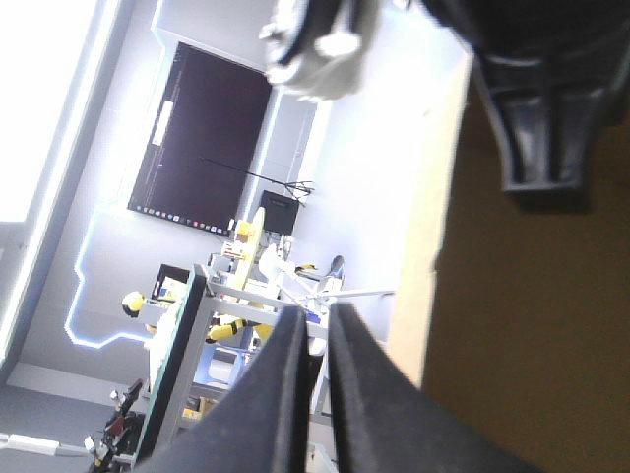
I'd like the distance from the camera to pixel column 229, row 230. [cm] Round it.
538
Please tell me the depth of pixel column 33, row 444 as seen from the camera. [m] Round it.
3.08
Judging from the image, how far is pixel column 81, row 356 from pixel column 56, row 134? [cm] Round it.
232
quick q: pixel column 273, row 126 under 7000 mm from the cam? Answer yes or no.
yes
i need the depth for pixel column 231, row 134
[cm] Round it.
536
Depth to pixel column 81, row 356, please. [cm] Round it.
519
